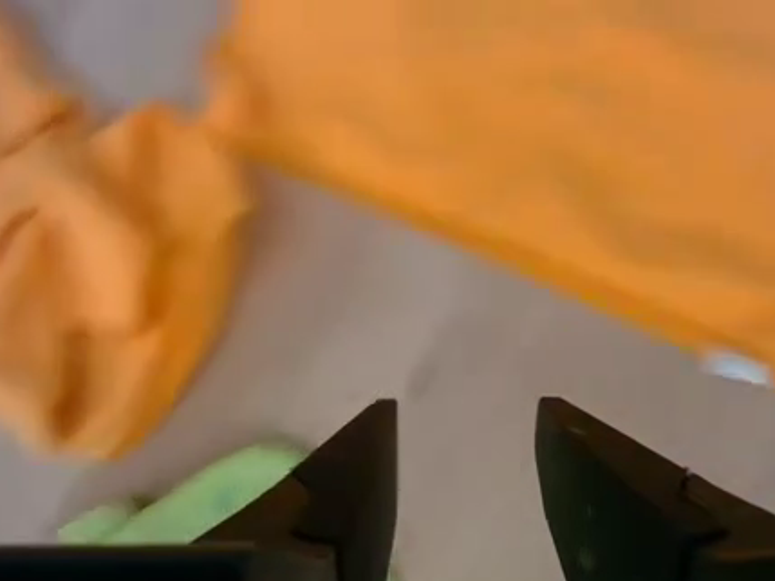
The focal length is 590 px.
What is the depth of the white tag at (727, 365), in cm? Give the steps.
True size ≈ 2.6 cm
Endpoints: (703, 359), (771, 376)
Size in the image = √((771 - 703)² + (376 - 359)²) = 70 px
Distance = focal length × true size / size in the image = 590 × 2.6 / 70 = 21.9 cm
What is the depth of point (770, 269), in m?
0.217
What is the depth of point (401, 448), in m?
0.262
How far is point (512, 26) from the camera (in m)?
0.239
